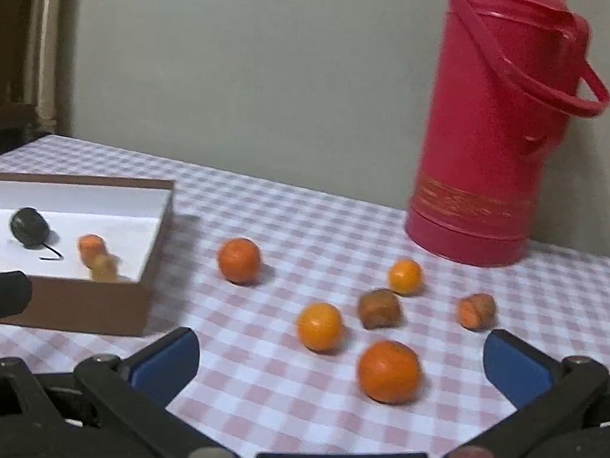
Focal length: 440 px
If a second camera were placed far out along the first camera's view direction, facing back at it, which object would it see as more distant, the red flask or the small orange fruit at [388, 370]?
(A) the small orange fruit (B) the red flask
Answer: A
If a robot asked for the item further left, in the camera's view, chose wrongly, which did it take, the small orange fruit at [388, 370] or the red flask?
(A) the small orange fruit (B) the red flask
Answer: B
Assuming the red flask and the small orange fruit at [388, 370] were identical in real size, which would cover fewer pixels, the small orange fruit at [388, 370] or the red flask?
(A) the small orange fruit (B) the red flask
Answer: B
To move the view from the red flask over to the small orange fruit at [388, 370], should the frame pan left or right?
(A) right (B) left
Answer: B
